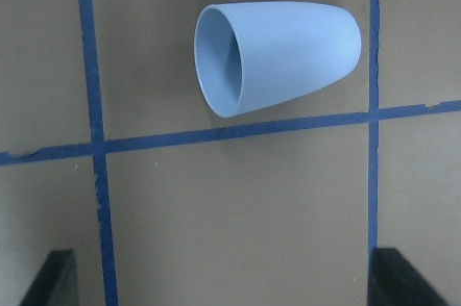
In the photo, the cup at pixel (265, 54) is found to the right of the gripper.
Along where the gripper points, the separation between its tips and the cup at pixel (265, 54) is 0.174 metres.
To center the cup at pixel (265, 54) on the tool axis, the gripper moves 0.035 metres to the right and 0.063 metres up.
